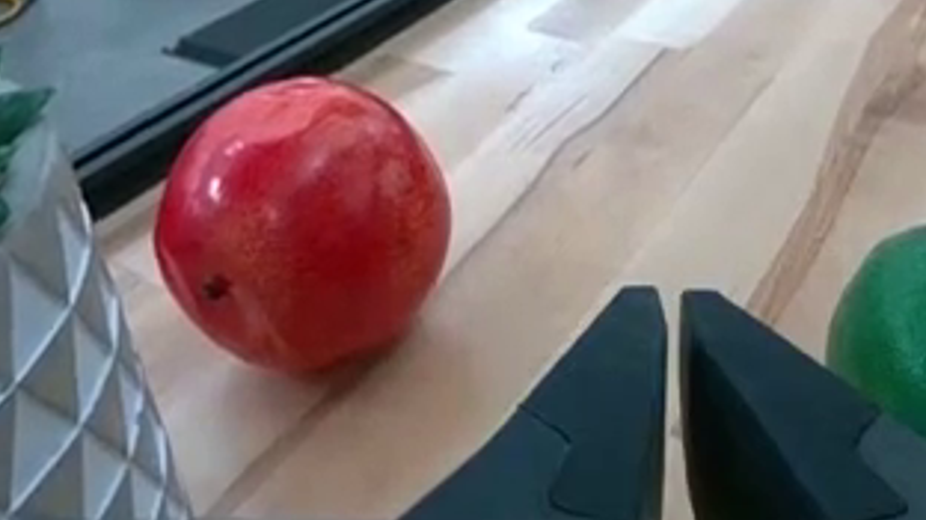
Query: What depth would a depth sensor at the camera report for the red apple at (301, 227) in cm?
Result: Around 24.9 centimetres.
Query: Can you estimate how wide the red apple at (301, 227) actually is in cm?
Result: Around 7.7 centimetres.
